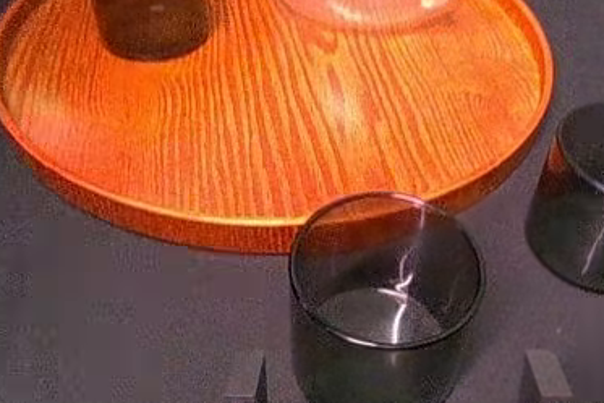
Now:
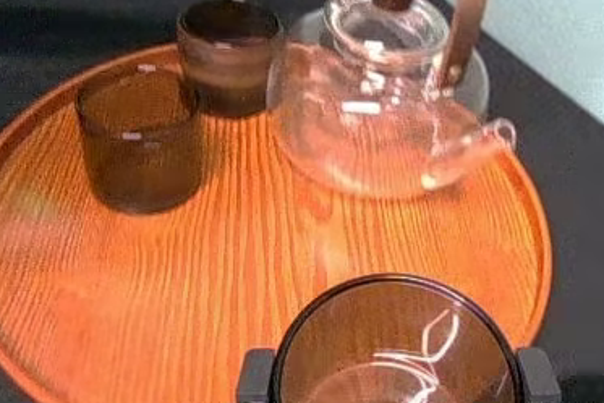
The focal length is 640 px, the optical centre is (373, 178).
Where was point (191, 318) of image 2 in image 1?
[221, 132]
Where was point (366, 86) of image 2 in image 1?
out of view
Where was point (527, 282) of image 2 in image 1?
[530, 81]
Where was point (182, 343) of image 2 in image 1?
[217, 151]
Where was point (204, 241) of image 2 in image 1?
[222, 76]
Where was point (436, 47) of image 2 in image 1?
out of view
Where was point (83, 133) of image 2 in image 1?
out of view
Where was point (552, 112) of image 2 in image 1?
out of view
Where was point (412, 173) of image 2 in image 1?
out of view
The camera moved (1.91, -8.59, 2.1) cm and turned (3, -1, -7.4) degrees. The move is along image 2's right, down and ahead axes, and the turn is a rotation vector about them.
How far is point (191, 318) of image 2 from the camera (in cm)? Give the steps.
Same point in image 1: (221, 132)
Lens distortion: small
With the camera's turn undone = (221, 132) rotated by (-3, 1, 7.4) degrees = (238, 147)
Shift in y = 147 - 318 = -171 px
Pixels from centre = 147 - 178 = -31 px
Depth = (focal length * move down - pixels from centre * move ahead) / shift = (640 * (-8.59) - (-31) * 2.1) / (-171) = (-5497.6 - (-65.1)) / (-171) = -5432.5 / (-171) = 31.8 cm
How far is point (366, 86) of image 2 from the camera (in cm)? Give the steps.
Same point in image 1: out of view, so can't triangulate
Depth by eye: about 36.3 cm
